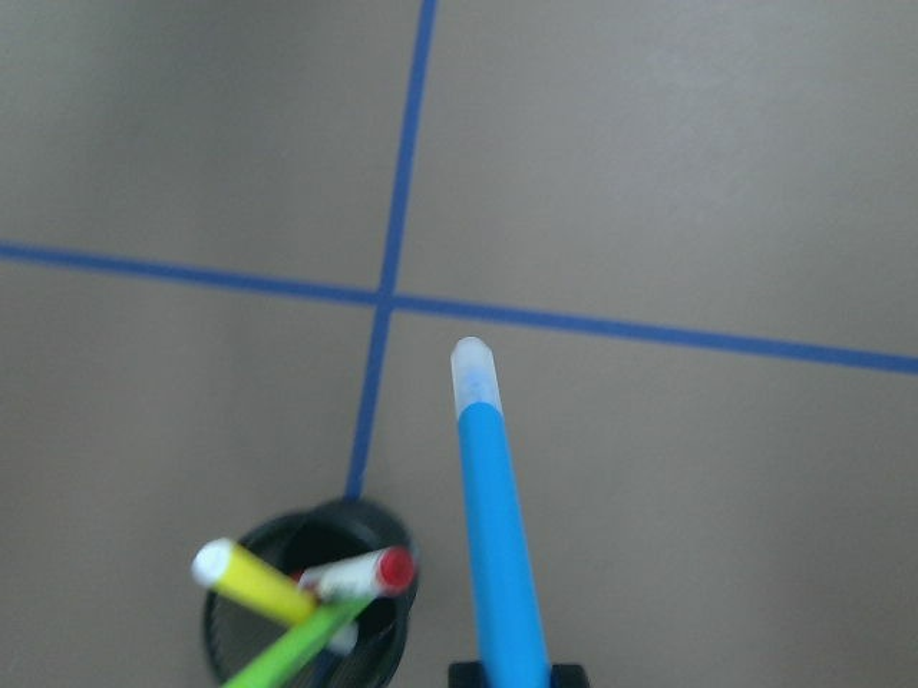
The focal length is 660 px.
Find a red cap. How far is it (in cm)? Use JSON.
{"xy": [396, 562], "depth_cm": 28.4}
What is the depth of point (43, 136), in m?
0.423
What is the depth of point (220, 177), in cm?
41.7
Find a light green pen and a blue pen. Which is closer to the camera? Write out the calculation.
Light green pen: pixel (304, 641), depth ≈ 26.7 cm
Blue pen: pixel (511, 644), depth ≈ 14.6 cm
Compare the depths: 14.6 < 26.7
Closer: blue pen
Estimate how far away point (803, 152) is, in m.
0.417
